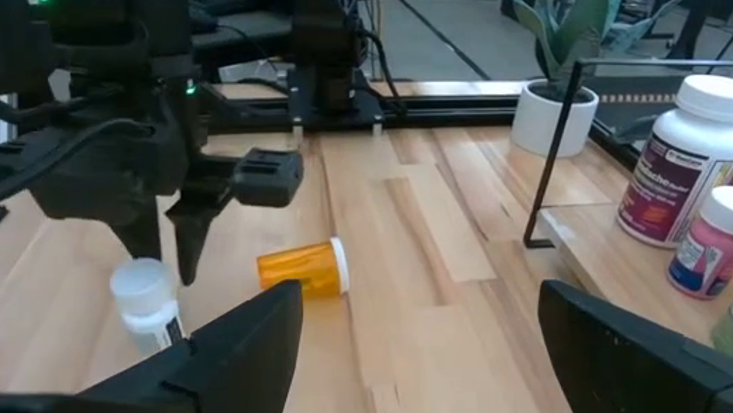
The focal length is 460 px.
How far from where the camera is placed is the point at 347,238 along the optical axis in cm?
44.1

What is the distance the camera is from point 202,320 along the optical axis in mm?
353

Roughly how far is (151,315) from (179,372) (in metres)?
0.221

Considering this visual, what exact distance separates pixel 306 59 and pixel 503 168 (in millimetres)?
287

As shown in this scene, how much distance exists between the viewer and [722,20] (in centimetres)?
382.2

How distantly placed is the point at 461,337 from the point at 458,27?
13.825 ft

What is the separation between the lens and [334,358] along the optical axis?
1.076 ft

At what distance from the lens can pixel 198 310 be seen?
1.183 ft

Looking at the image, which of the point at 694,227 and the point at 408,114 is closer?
the point at 694,227

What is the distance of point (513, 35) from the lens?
4010 mm

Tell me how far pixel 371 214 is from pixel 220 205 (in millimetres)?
202

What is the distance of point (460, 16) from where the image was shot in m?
4.471

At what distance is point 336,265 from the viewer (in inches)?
14.10

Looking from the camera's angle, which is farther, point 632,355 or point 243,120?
point 243,120

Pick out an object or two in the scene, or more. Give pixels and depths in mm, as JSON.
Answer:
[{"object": "orange bottle", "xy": [305, 269], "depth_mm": 360}, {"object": "table", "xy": [76, 336], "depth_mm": 337}]

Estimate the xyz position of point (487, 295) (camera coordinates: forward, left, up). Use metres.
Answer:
(0.385, -0.103, -0.076)

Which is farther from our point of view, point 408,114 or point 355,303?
point 408,114

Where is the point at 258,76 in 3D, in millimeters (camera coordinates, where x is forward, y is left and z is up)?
(783, 181, 218)
